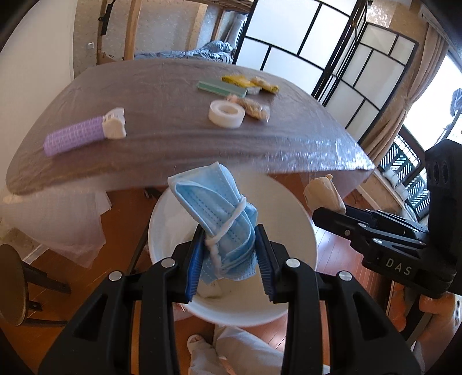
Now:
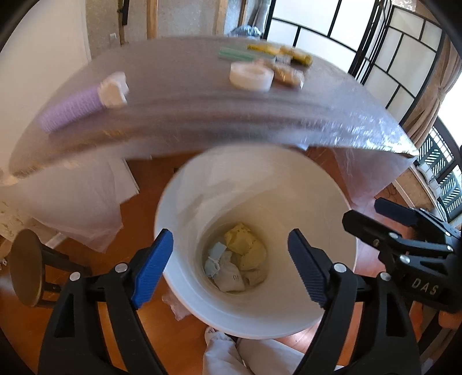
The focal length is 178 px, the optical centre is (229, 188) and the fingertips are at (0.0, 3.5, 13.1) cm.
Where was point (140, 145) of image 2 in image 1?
[143, 177]
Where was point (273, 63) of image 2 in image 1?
[244, 99]
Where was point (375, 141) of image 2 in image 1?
[328, 163]
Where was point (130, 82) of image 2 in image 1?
[124, 113]
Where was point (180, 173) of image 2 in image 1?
[164, 193]
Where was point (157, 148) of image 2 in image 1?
[157, 179]
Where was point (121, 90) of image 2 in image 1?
[123, 126]
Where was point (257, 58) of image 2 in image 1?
[230, 94]
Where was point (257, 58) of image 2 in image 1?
[231, 94]
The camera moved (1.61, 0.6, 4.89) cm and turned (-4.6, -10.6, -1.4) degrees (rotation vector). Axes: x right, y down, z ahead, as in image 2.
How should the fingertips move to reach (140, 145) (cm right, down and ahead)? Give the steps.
Same point in image 1: (143, 177)
Lens distortion: large, but it has little effect on this depth
With the camera's turn undone = (143, 177) rotated by (4.6, 10.6, 1.4) degrees = (181, 162)
Parallax in x = 181 − 140 = 41 px
Pixels from centre = 181 − 229 = -48 px
Depth = (focal length × move right − pixels from centre × move ahead) / parallax = (178 × 1.61 − (-48) × 4.89) / 41 = (286.58 − (-234.72)) / 41 = 521.3 / 41 = 12.7 cm
Right of the camera ≈ -7.1 cm
Down from the camera ≈ -3.5 cm
From the fingertips = (right, down, depth) − fingertips = (-7.1, -3.5, 12.7) − (0.0, 3.5, 13.1) = (-7.1, -7.0, -0.4) cm
Would closing now pinch that exact spot? no
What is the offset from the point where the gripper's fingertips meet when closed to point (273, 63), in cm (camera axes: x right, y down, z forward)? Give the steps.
Same point in image 1: (244, 99)
Lens distortion: too large to triangulate
Depth by eye ≈ 19.2 cm
Right of the camera ≈ 6.0 cm
Down from the camera ≈ -17.1 cm
From the fingertips = (right, down, depth) − fingertips = (6.0, -17.1, 19.2) − (0.0, 3.5, 13.1) = (6.0, -20.6, 6.1) cm
Would closing now pinch that exact spot? no
